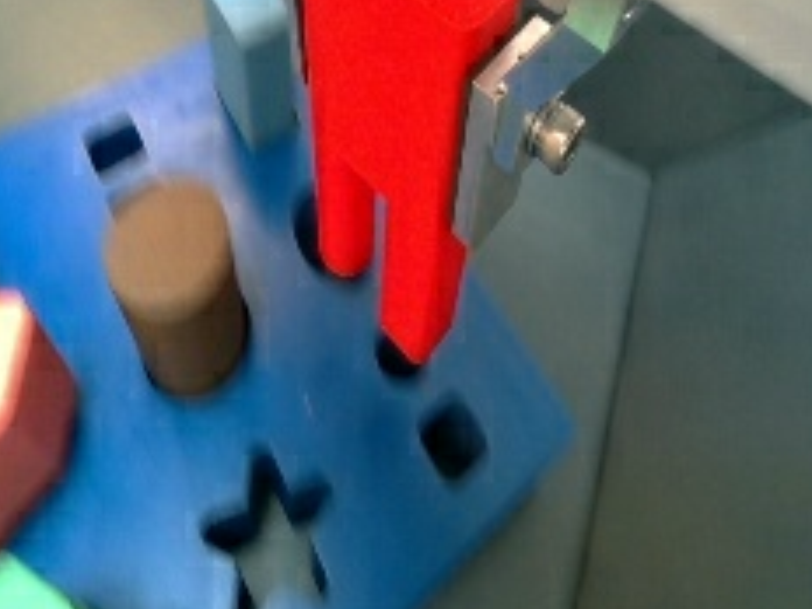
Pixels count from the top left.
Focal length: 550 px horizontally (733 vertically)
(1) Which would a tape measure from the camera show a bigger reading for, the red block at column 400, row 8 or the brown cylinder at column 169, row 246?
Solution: The brown cylinder.
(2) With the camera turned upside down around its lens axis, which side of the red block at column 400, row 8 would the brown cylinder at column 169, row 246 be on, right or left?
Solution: Right.
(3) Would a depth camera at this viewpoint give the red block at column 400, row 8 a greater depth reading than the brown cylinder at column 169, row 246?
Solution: No.
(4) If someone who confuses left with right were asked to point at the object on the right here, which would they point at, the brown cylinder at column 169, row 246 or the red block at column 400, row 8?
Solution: The brown cylinder.
